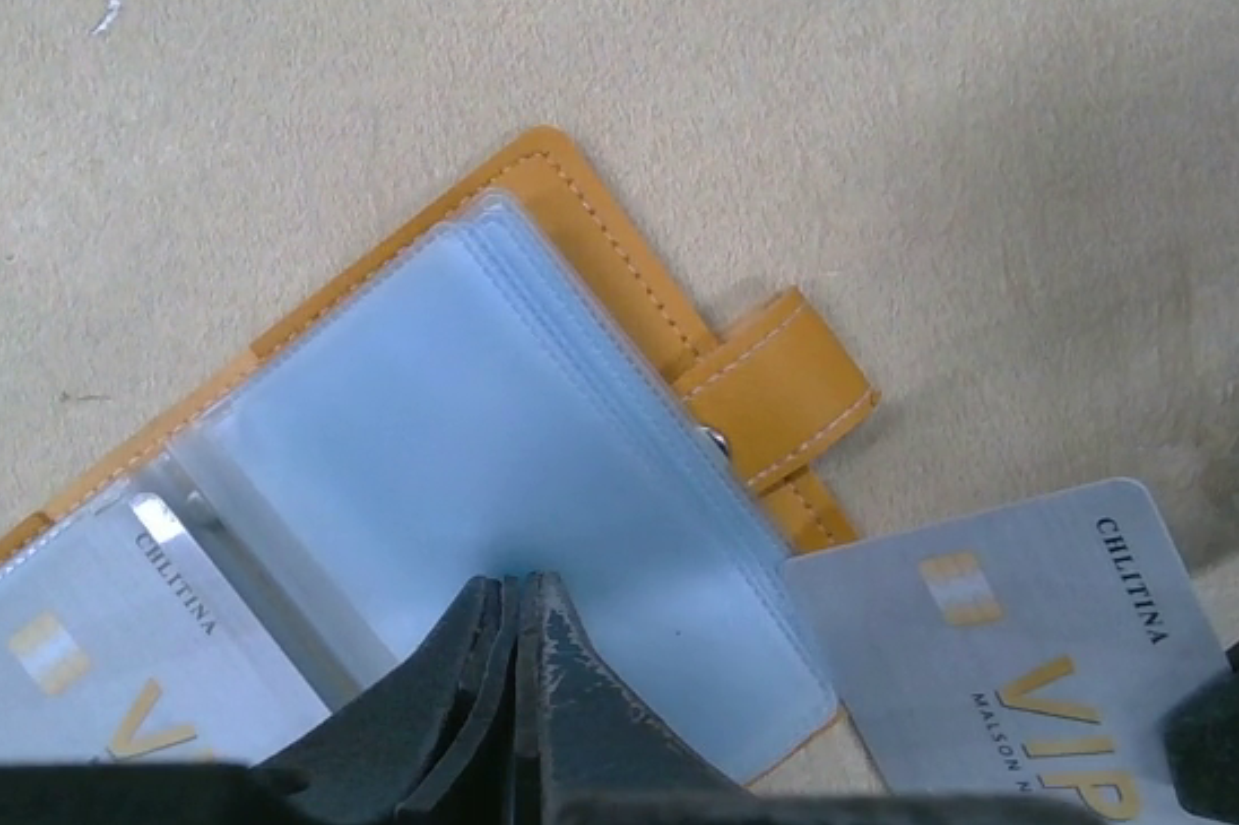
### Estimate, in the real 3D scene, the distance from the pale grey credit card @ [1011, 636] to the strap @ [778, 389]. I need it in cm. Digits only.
4.7

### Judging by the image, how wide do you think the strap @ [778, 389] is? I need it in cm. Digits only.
2.4

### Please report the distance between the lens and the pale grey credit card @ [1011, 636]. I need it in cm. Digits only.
13.2

